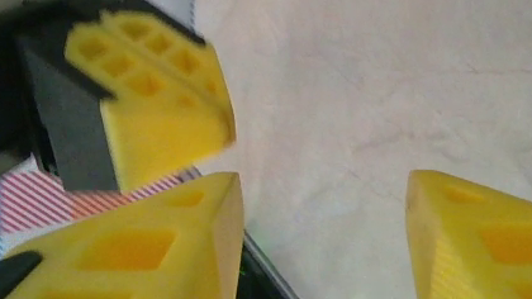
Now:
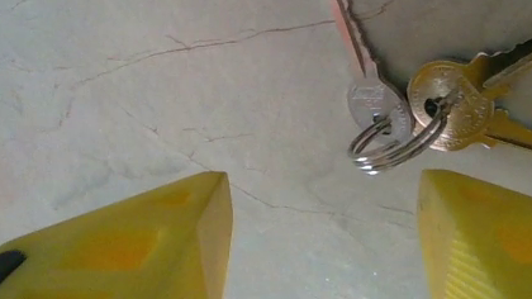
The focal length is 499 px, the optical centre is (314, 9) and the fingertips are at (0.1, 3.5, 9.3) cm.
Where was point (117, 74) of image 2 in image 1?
[428, 79]
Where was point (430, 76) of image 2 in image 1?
out of view
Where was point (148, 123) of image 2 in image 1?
[437, 108]
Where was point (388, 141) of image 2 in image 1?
out of view
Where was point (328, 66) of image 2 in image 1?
out of view
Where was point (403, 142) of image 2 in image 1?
out of view
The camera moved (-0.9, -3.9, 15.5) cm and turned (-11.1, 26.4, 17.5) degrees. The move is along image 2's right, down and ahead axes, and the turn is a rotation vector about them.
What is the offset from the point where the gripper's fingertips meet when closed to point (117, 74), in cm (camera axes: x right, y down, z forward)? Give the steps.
Match in image 1: (428, 79)
Lens distortion: small
Without the rotation = (428, 79) rotated by (11.1, -26.4, -17.5) degrees = (198, -20)
Parallax in y = -20 - 74 = -94 px
Pixels from centre = -20 - 9 = -29 px
Depth = (focal length * move down - pixels from centre * move ahead) / parallax = (499 * (-3.9) - (-29) * 15.5) / (-94) = (-1946.1 - (-449.5)) / (-94) = -1496.6 / (-94) = 15.9 cm
Right of the camera = (x - centre x) * depth / focal length = (117 - 314) * 15.9 / 499 = -6.3 cm
Down from the camera = (y - centre y) * depth / focal length = (74 - 9) * 15.9 / 499 = 2.1 cm
From the fingertips = (right, down, depth) - fingertips = (-6.3, 2.1, 15.9) - (0.1, 3.5, 9.3) = (-6.4, -1.4, 6.6) cm
Between the fingers? no
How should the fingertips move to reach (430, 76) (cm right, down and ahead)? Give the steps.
Match in image 1: out of view, so can't triangulate
Depth ≈ 9.8 cm
Right of the camera = (x - centre x) * depth / focal length = (430 - 314) * 9.8 / 499 = 2.3 cm
Down from the camera = (y - centre y) * depth / focal length = (76 - 9) * 9.8 / 499 = 1.3 cm
From the fingertips = (right, down, depth) - fingertips = (2.3, 1.3, 9.8) - (0.1, 3.5, 9.3) = (2.2, -2.2, 0.5) cm
Between the fingers? maybe
